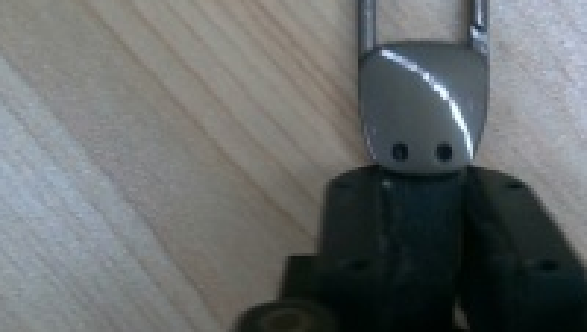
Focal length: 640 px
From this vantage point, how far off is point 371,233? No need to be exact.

8 cm.

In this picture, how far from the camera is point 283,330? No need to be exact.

7 cm.

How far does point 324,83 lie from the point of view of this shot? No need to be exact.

11 cm.

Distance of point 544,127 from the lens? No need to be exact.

11 cm.

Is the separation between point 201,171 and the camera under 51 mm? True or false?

False.

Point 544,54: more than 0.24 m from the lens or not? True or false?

False.

